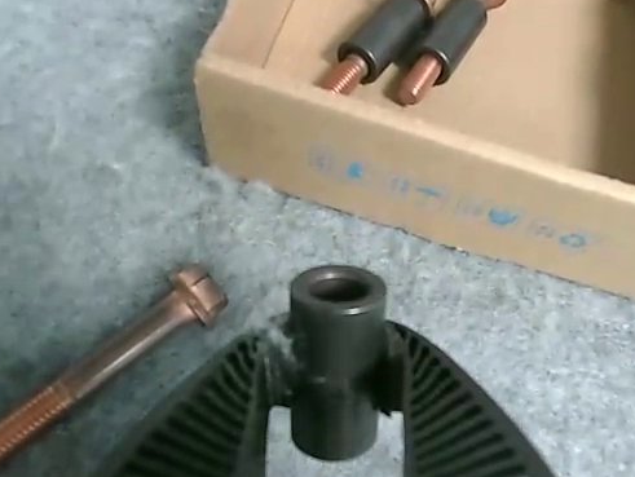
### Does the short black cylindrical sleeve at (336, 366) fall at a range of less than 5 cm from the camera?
No

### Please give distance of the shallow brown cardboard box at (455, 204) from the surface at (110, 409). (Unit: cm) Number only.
10.9

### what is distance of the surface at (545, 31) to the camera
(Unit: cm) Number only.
23.7

